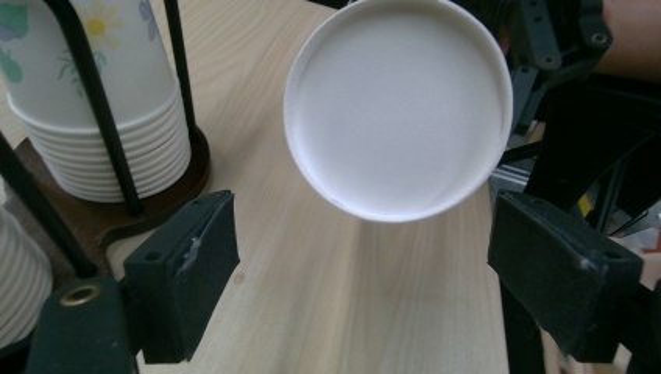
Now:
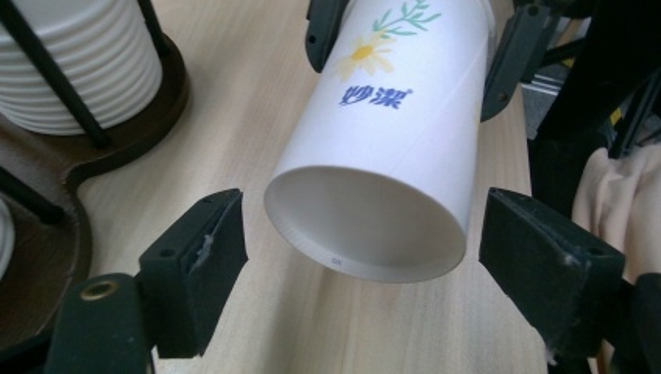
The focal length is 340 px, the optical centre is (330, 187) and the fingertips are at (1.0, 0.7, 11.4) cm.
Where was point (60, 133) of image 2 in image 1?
[102, 200]
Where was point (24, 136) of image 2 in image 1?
[71, 201]
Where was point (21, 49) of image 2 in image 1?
[104, 139]
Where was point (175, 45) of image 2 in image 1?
[203, 134]
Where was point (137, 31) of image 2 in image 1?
[180, 126]
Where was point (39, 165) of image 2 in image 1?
[80, 227]
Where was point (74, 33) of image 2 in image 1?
[138, 128]
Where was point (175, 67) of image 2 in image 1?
[201, 152]
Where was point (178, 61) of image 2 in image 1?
[204, 147]
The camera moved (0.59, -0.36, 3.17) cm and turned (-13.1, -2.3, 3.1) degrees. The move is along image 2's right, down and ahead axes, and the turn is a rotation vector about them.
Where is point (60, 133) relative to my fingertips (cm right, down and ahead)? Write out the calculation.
In image 1: (102, 200)
Lens distortion: small
Without the rotation = (102, 200) rotated by (13.1, 2.3, -3.1) degrees = (117, 134)
Disparity in x = 117 − 60 = 57 px
Pixels from centre = 117 − 330 = -213 px
Depth = (focal length × move right − pixels from centre × move ahead) ÷ disparity = (340 × 0.59 − (-213) × 3.17) ÷ 57 = (200.6 − (-675.21)) ÷ 57 = 875.81 ÷ 57 = 15.4 cm
Right of the camera ≈ -12.4 cm
Down from the camera ≈ -2.5 cm
Offset = (right, down, depth) − fingertips = (-12.4, -2.5, 15.4) − (1.0, 0.7, 11.4) = (-13.4, -3.2, 4.0) cm
Between the fingers? no
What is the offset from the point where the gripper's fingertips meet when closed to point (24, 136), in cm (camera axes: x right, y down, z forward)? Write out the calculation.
In image 1: (71, 201)
Lens distortion: small
Without the rotation = (71, 201) rotated by (13.1, 2.3, -3.1) degrees = (88, 137)
Disparity in x = 88 − 24 = 64 px
Pixels from centre = 88 − 330 = -242 px
Depth = (focal length × move right − pixels from centre × move ahead) ÷ disparity = (340 × 0.59 − (-242) × 3.17) ÷ 64 = (200.6 − (-767.14)) ÷ 64 = 967.74 ÷ 64 = 15.1 cm
Right of the camera ≈ -13.8 cm
Down from the camera ≈ -2.3 cm
Offset = (right, down, depth) − fingertips = (-13.8, -2.3, 15.1) − (1.0, 0.7, 11.4) = (-14.8, -3.0, 3.7) cm
Between the fingers? no
